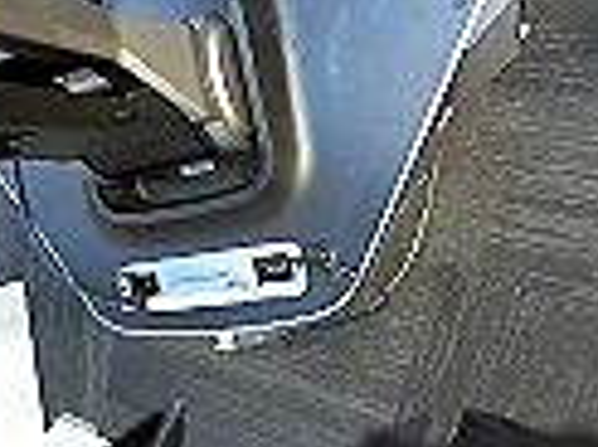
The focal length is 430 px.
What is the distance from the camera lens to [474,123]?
2.051 ft

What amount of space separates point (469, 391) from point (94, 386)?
0.74 meters

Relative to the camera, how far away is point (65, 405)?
92.2 centimetres

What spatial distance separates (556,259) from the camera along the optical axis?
2.045 ft

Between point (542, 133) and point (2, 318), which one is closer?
point (542, 133)

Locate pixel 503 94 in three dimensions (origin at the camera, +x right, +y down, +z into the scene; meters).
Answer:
(0.273, -0.174, 0.611)

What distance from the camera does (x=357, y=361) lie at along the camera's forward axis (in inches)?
28.39

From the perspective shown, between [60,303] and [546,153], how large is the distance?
929 millimetres

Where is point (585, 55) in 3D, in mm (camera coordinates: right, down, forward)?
(359, -212, 583)

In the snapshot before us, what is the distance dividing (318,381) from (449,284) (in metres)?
0.28

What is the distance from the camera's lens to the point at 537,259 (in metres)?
0.63

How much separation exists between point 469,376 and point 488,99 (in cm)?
40.7

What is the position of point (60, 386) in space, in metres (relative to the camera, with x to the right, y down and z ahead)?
(-0.549, 0.377, 0.915)

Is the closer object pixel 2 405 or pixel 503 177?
pixel 503 177

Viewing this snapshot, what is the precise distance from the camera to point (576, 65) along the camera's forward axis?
0.59 meters

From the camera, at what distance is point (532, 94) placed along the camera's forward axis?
603 mm

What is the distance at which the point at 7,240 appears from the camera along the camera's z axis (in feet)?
2.89

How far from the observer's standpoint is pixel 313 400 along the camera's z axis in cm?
75.6

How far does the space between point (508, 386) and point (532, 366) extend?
4.5cm

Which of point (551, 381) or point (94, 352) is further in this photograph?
point (94, 352)

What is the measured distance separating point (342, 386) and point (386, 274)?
8.31 inches
